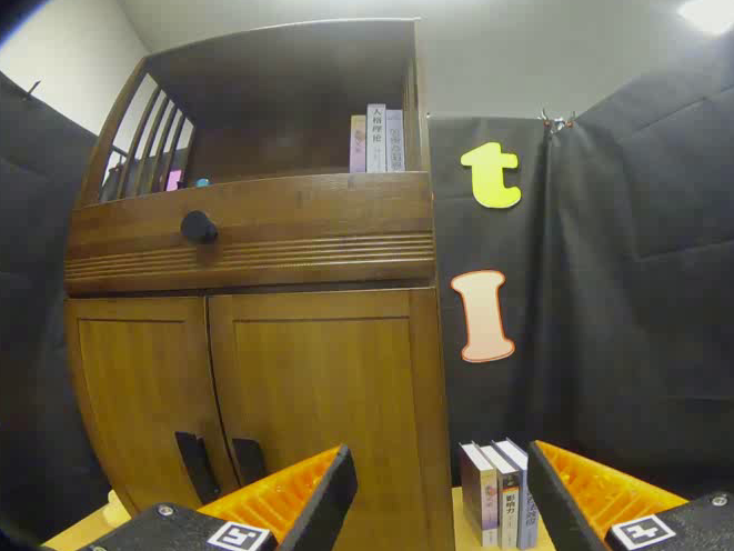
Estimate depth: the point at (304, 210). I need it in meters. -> Approx. 0.414 meters.
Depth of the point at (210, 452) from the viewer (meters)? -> Approx. 0.387 meters.
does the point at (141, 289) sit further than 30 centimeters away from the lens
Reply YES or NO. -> YES.
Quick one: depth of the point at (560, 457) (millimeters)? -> Approx. 109 millimeters.
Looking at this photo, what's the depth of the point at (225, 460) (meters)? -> Approx. 0.384 meters.
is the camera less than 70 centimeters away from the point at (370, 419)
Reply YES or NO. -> YES.
